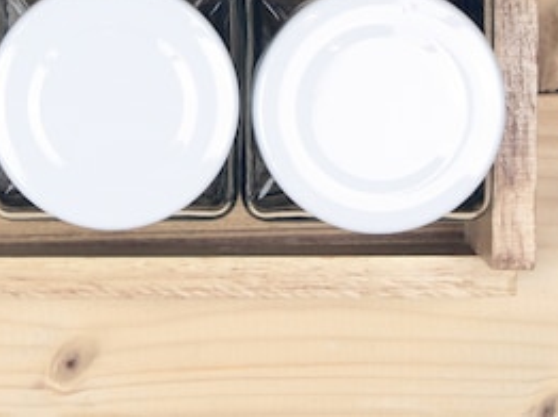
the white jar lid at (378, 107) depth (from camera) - 0.537 m
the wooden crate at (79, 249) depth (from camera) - 0.578 m
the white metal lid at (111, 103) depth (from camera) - 0.534 m
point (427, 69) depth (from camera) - 0.537 m
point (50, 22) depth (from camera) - 0.533 m
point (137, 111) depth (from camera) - 0.534 m
